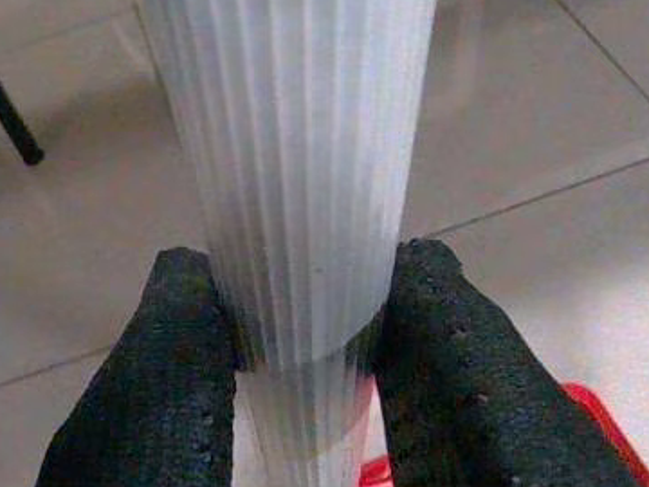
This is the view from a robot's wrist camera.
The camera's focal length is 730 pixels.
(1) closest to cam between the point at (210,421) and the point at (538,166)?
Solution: the point at (210,421)
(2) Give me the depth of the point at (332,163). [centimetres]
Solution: 6.3 centimetres
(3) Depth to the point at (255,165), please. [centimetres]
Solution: 6.3 centimetres
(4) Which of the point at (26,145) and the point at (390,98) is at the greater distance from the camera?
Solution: the point at (26,145)
